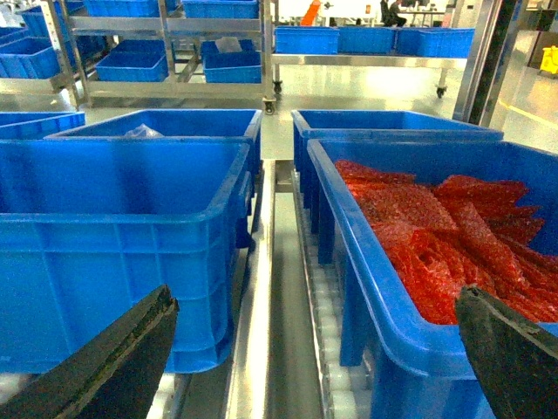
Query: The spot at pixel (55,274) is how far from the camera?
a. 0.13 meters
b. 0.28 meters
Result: b.
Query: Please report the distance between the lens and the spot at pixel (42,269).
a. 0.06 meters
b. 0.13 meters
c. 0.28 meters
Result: c.
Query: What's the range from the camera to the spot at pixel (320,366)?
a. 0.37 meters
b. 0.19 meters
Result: a.
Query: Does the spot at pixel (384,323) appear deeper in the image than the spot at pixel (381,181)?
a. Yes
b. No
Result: b.
